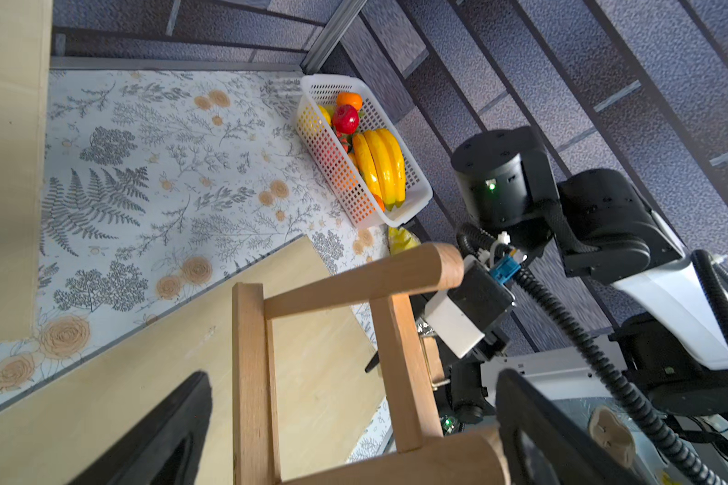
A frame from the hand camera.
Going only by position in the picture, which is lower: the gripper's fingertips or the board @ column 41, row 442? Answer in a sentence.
In the picture, the board @ column 41, row 442 appears lower than the gripper's fingertips.
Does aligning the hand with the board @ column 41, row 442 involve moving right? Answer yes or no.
no
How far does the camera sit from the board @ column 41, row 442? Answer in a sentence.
That's 281 millimetres.
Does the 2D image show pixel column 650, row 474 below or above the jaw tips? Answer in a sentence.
Pixel column 650, row 474 appears below the jaw tips in the 2D image.
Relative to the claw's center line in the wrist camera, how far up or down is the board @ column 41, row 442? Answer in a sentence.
Move 217 millimetres down.
